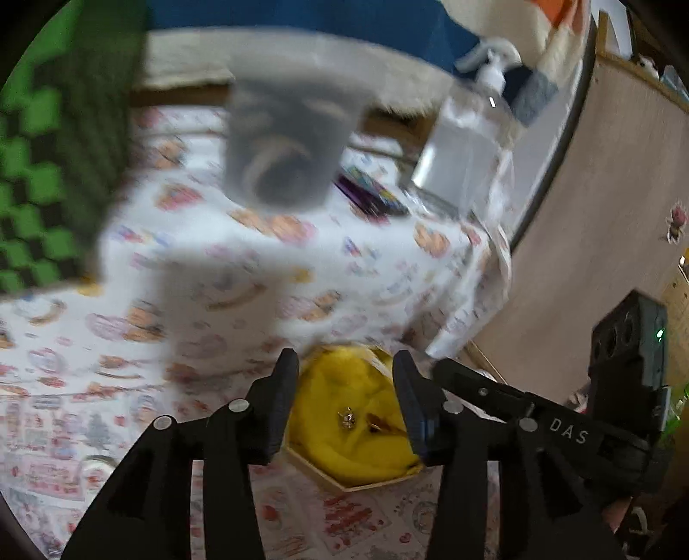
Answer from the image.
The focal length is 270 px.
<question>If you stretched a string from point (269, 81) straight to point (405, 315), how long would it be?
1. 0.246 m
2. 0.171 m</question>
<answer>1.</answer>
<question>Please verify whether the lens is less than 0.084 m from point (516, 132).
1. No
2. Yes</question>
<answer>1.</answer>
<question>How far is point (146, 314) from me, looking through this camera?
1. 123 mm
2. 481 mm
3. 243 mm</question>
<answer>1.</answer>
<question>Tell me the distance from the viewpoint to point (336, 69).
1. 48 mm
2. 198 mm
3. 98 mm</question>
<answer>3.</answer>
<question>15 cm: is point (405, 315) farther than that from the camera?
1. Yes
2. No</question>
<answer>1.</answer>
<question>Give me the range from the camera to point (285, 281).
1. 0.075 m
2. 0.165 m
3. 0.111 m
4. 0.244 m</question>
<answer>2.</answer>
